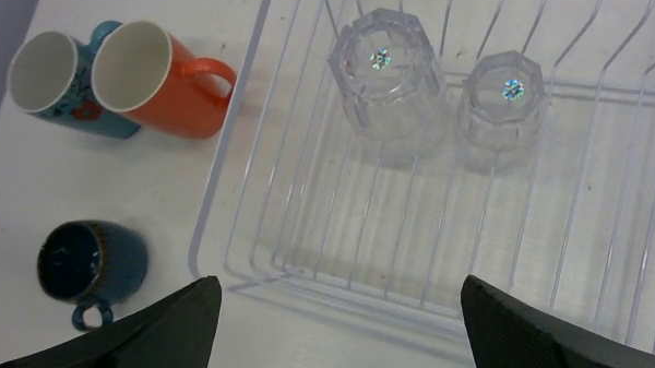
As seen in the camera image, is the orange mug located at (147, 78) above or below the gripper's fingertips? The orange mug located at (147, 78) appears above the gripper's fingertips in the camera image.
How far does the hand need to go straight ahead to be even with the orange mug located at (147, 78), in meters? The orange mug located at (147, 78): 0.272 meters.
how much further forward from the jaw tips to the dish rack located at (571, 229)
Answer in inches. 4.9 inches or so.
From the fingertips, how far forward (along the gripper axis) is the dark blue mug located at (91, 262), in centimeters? Something like 15.7 centimeters.
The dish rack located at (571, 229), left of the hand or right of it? The answer is right.
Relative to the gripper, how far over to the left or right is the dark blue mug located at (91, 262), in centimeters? I'd say 24.4 centimeters left.
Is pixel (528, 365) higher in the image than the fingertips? No.
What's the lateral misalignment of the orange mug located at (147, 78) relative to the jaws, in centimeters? Close to 17.7 centimeters left.
